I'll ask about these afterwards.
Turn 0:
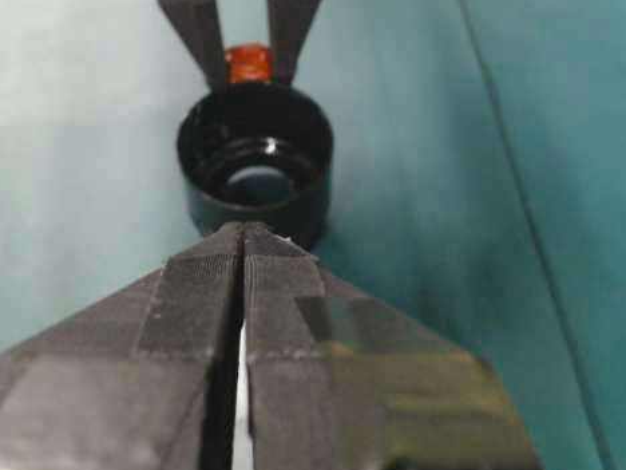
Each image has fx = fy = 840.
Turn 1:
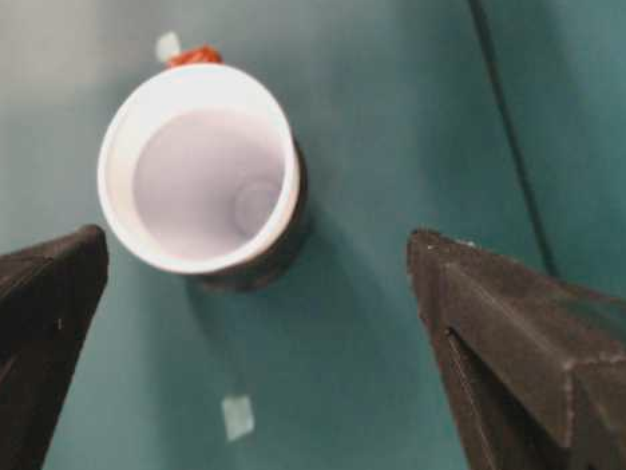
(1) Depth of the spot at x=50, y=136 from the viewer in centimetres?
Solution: 41.0
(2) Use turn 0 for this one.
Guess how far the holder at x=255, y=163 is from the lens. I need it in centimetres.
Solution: 43.8
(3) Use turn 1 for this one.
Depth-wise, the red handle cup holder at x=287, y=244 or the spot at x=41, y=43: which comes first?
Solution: red handle cup holder at x=287, y=244
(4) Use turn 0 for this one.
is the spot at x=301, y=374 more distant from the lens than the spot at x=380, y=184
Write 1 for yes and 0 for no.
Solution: 0
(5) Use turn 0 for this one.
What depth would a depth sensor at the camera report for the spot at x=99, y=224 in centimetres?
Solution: 43.3
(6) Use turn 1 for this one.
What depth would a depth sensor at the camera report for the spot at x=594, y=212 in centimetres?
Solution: 39.4
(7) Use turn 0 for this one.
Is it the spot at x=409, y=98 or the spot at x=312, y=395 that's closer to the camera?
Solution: spot at x=312, y=395
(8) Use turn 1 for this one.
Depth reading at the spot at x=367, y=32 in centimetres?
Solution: 42.0
